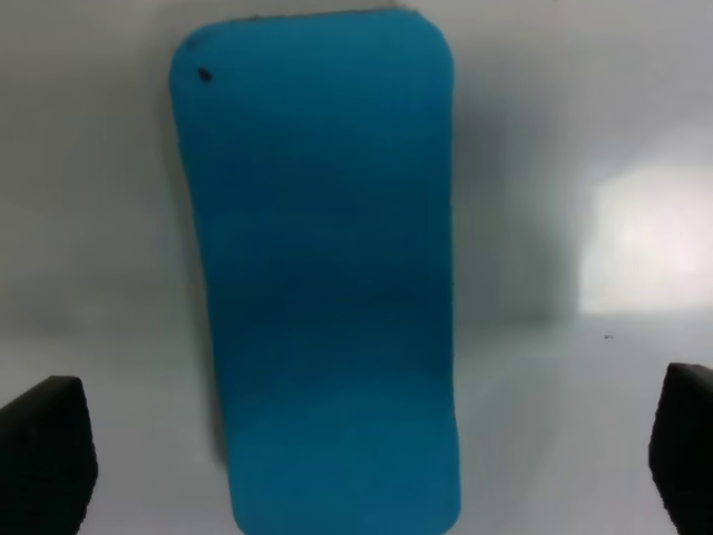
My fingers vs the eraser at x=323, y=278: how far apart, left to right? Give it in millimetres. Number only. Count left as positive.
10
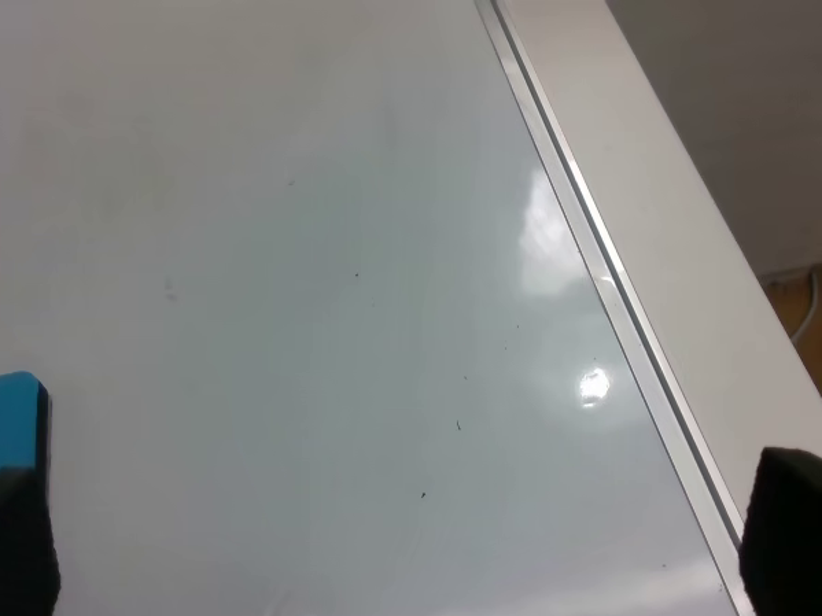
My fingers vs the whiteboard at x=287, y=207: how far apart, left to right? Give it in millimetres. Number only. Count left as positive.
55
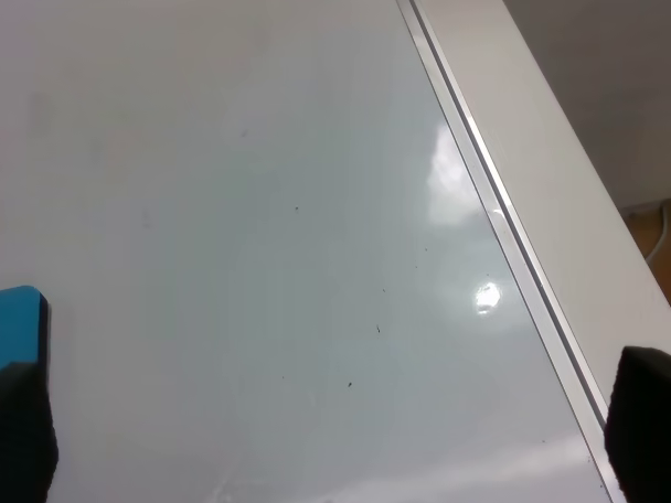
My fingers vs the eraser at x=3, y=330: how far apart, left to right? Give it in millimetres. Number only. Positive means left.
184
